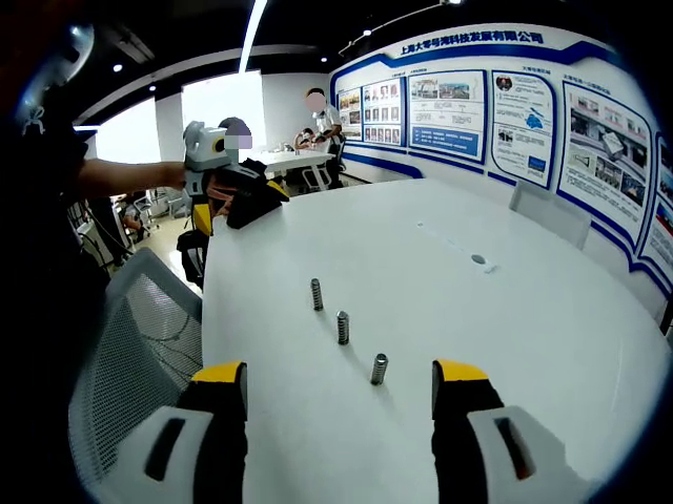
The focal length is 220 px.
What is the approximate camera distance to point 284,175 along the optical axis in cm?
271.1

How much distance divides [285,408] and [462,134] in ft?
8.54

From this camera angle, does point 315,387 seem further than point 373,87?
No

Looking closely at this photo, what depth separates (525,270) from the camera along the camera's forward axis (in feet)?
1.36

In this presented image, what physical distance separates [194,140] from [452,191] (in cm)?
106.3

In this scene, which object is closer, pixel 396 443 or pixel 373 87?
pixel 396 443

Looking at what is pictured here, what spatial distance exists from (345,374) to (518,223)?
0.87m

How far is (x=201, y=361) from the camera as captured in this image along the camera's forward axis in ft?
1.01

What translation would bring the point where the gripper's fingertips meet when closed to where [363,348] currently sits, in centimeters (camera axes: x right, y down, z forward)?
(2.8, 6.1, 16.7)

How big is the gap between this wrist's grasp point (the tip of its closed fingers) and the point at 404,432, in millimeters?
157

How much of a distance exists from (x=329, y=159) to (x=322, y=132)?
0.51m

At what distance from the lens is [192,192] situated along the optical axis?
271mm

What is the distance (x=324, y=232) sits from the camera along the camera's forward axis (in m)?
0.60

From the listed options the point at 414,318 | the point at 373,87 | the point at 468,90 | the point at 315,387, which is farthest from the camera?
the point at 373,87

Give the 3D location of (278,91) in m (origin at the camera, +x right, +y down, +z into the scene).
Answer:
(-1.248, -3.380, 3.387)

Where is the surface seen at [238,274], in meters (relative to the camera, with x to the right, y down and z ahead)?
(-0.223, 0.032, 0.450)

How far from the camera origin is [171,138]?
288.7 cm

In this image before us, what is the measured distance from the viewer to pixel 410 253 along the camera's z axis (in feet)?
1.62

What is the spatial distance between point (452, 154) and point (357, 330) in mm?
2495

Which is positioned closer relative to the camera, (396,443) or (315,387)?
(396,443)

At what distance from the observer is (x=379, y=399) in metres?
0.23

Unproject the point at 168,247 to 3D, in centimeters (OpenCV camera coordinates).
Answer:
(-226.5, -17.0, 229.4)

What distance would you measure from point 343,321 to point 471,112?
8.069ft

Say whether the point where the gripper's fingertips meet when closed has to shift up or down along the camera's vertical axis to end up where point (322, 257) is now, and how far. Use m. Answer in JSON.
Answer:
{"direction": "up", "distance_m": 0.067}

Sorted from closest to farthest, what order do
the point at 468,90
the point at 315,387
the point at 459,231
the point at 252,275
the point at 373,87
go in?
the point at 315,387 → the point at 252,275 → the point at 459,231 → the point at 468,90 → the point at 373,87

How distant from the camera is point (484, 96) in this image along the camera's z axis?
4.488 ft

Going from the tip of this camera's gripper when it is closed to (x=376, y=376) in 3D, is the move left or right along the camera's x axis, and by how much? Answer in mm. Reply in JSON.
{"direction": "right", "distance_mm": 38}
